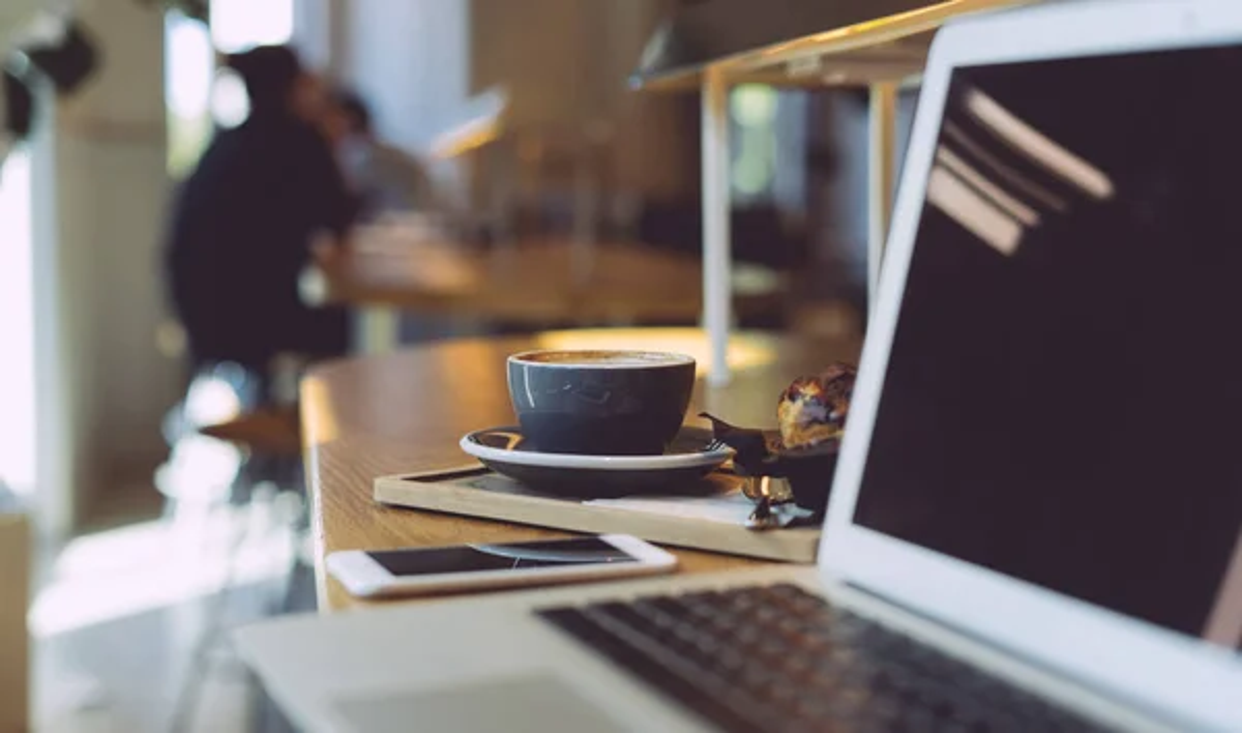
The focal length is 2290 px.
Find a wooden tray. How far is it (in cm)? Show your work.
Position in the image: (607, 514)
Edges: (375, 485), (818, 539)
Size in pixels = sqrt((818 - 375)^2 + (539 - 485)^2) = 446 px
Actual size: about 21.1 cm
Depth = focal length * actual size / size in pixels = 2290 * 21.1 / 446 = 108.3 cm
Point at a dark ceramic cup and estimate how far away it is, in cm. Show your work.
Position in the image: (601, 400)
Edges: (510, 398), (688, 400)
Size in pixels = sqrt((688 - 510)^2 + (400 - 398)^2) = 178 px
Actual size: about 8.7 cm
Depth = focal length * actual size / size in pixels = 2290 * 8.7 / 178 = 111.9 cm
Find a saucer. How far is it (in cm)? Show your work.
Position in the image: (599, 466)
Edges: (462, 448), (731, 456)
Size in pixels = sqrt((731 - 462)^2 + (456 - 448)^2) = 269 px
Actual size: about 13.1 cm
Depth = focal length * actual size / size in pixels = 2290 * 13.1 / 269 = 111.5 cm
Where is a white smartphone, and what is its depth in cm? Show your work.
Position in the image: (497, 564)
Edges: (332, 572), (671, 555)
Size in pixels = sqrt((671 - 332)^2 + (572 - 555)^2) = 339 px
Actual size: about 14.8 cm
Depth = focal length * actual size / size in pixels = 2290 * 14.8 / 339 = 100.0 cm
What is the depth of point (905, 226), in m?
1.021
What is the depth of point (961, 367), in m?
0.969
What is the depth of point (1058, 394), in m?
0.918
